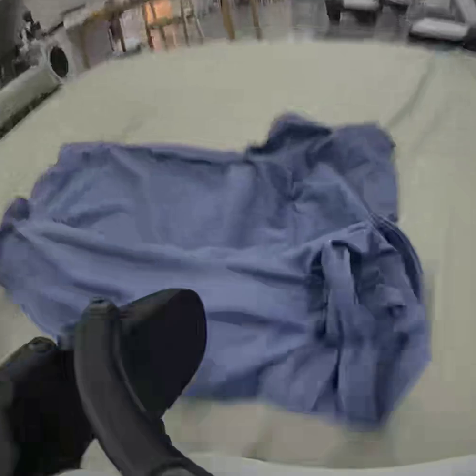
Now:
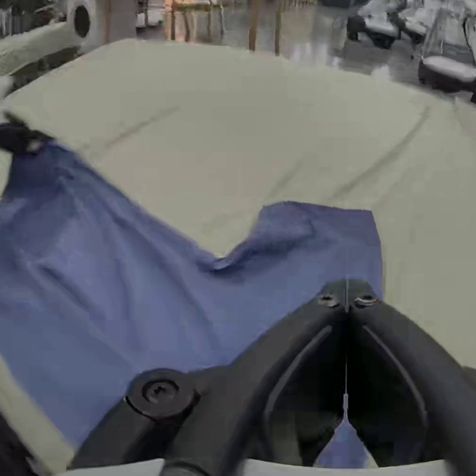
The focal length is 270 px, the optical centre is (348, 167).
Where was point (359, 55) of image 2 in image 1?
[345, 33]
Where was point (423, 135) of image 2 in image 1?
[432, 87]
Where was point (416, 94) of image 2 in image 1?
[413, 51]
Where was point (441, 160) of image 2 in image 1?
[459, 108]
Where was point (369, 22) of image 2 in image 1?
[349, 0]
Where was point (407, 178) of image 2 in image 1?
[428, 132]
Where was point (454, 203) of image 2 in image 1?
out of view
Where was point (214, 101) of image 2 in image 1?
[200, 94]
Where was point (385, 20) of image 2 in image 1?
out of view
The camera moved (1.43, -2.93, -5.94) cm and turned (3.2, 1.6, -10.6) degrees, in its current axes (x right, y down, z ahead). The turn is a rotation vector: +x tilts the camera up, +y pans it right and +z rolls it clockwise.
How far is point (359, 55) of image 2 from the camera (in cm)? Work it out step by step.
Match in image 1: (345, 33)
Lens distortion: too large to triangulate
Estimated depth ~ 301.0 cm
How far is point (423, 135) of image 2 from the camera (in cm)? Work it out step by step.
Match in image 1: (432, 87)
Lens distortion: too large to triangulate
Estimated depth ~ 62.2 cm
